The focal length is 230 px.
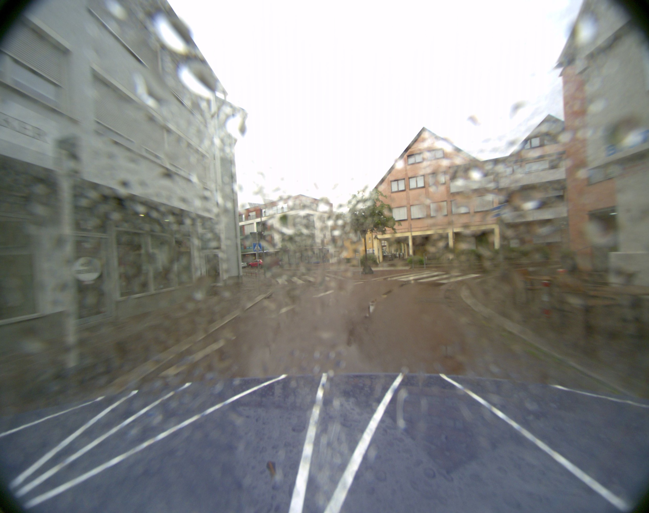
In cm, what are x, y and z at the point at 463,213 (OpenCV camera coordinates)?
(1415, -470, 2336)

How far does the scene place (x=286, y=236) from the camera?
37.8 m

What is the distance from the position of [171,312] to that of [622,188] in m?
13.4

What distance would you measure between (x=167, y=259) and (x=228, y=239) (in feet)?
27.6

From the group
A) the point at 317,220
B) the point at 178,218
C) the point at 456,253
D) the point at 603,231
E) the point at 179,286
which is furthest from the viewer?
the point at 317,220

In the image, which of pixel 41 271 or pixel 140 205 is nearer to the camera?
pixel 41 271

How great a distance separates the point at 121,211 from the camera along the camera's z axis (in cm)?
635

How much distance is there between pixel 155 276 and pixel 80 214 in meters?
3.40

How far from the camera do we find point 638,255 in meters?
5.50

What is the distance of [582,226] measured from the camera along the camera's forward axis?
11.3m

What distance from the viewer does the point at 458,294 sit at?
27.3 ft

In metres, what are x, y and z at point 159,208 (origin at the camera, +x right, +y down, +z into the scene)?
(-5.00, -1.54, 6.87)

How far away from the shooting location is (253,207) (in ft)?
161

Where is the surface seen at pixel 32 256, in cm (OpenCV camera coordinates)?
(-602, -5, 468)

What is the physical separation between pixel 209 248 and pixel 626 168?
19.1 metres

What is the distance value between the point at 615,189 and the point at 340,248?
44.9m

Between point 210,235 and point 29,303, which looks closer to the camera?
point 29,303

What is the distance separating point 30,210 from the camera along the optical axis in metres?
4.66

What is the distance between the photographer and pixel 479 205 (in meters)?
22.9

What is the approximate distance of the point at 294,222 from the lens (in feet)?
135

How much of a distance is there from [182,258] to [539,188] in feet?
102

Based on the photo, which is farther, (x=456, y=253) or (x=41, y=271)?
(x=456, y=253)

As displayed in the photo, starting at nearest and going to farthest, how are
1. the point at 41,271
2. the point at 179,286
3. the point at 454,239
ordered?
the point at 41,271 < the point at 179,286 < the point at 454,239
